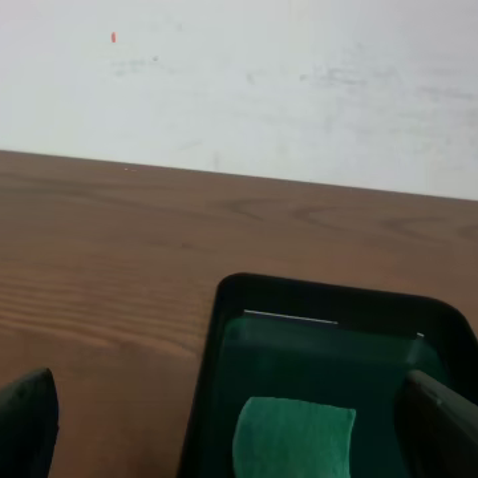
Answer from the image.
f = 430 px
Give the along-axis distance from the fingertip plane to the green sponge. Report lengths in cm. Roughly is fine.
Answer: ~9 cm.
Which way and how far, horizontally and vertically, to line the fingers up with the green sponge? Report lengths in cm. Roughly is fine.
Answer: Right by 4 cm; down by 13 cm.
